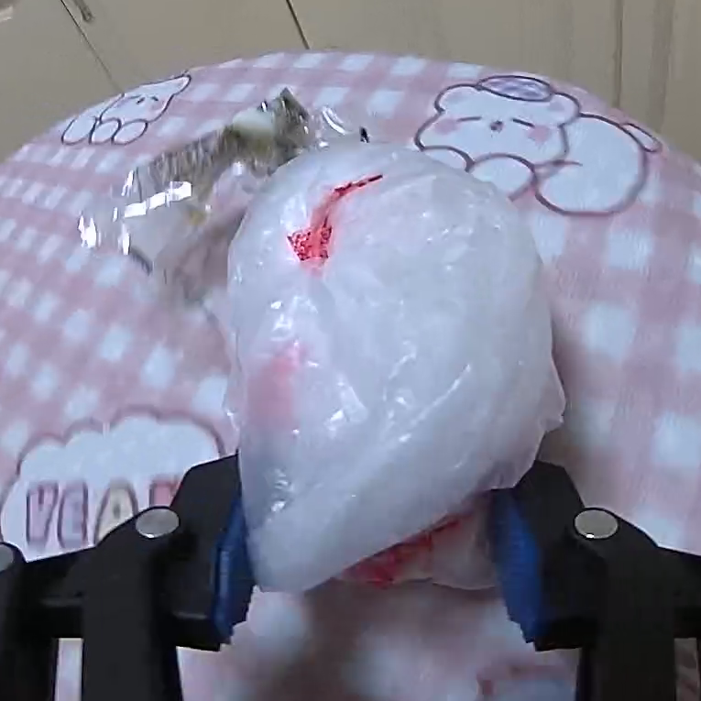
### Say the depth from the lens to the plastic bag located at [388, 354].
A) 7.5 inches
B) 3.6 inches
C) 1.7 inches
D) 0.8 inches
B) 3.6 inches

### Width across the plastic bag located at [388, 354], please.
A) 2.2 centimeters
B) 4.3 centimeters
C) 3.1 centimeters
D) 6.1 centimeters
D) 6.1 centimeters

